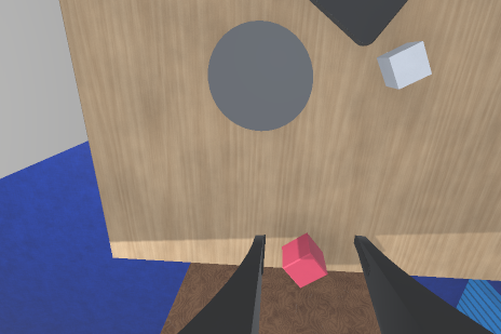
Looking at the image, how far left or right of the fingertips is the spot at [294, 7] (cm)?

Left by 0.4 cm.

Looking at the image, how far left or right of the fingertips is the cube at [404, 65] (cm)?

Right by 8.4 cm.

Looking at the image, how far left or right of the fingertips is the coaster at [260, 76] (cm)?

Left by 3.3 cm.

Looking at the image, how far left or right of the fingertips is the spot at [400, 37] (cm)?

Right by 8.9 cm.

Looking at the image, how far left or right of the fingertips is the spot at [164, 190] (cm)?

Left by 14.2 cm.

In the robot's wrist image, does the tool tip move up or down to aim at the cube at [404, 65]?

Up.

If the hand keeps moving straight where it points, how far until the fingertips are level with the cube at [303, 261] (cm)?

~10.0 cm.

